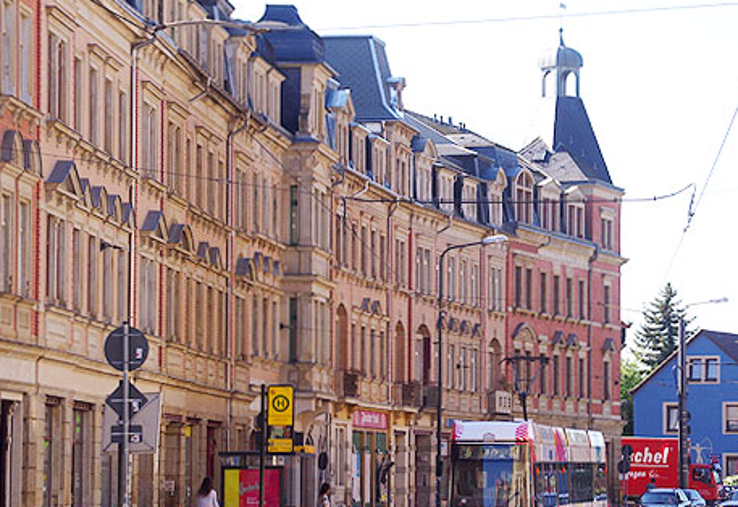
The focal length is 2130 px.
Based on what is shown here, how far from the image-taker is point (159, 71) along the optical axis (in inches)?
1918

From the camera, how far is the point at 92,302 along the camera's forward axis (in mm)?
43062

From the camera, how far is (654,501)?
79464 mm

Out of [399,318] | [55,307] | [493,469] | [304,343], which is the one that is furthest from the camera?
[399,318]

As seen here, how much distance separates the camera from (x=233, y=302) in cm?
5697

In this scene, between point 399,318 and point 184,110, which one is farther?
point 399,318

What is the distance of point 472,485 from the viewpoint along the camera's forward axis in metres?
48.5

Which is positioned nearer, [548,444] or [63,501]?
[63,501]

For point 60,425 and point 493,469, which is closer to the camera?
point 60,425

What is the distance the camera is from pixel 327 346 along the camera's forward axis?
6584 cm

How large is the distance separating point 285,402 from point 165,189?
506 inches

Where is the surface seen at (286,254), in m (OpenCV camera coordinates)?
(-2.46, 0.03, 64.00)

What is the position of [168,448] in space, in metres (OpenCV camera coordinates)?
(-4.71, 4.58, 50.28)

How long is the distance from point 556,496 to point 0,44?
23.3m

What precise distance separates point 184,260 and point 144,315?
419cm

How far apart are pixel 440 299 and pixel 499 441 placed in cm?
2474

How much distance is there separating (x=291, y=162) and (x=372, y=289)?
36.9ft

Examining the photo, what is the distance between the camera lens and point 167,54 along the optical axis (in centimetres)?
4840

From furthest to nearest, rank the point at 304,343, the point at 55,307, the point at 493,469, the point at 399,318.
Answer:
the point at 399,318
the point at 304,343
the point at 493,469
the point at 55,307

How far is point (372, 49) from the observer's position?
78.6 metres

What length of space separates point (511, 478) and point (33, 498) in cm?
1399

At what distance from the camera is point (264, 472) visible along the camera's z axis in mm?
37788

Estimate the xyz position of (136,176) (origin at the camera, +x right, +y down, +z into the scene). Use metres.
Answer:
(-5.01, -1.65, 46.19)
